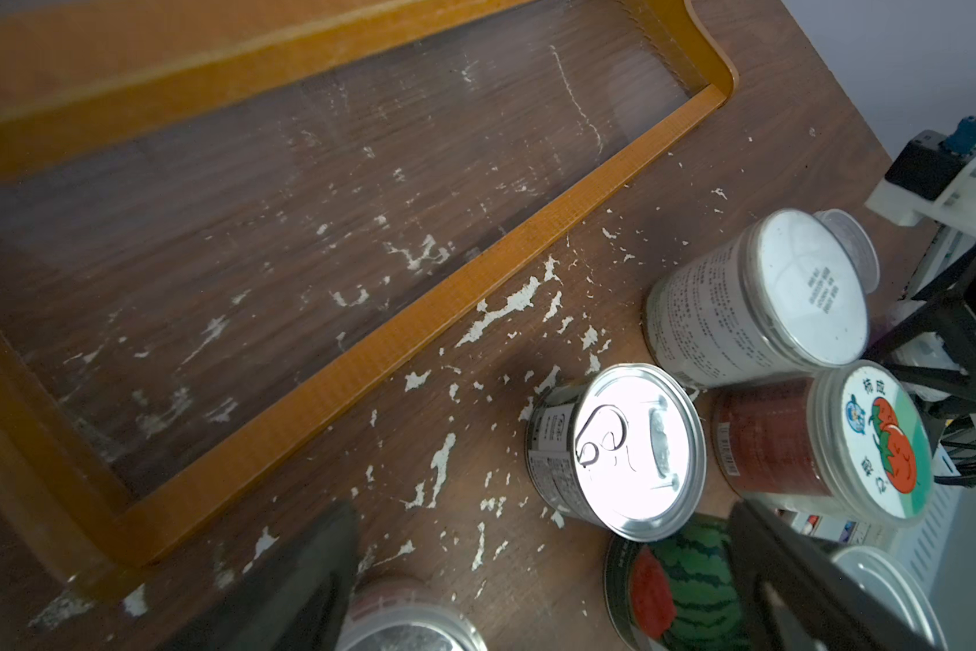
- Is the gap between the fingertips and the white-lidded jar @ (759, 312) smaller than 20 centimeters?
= Yes
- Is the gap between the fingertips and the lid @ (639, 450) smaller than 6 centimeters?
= No
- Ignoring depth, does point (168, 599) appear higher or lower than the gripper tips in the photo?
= Lower
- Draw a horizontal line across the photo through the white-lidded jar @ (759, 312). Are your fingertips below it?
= Yes
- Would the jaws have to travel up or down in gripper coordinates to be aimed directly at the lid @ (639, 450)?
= Down
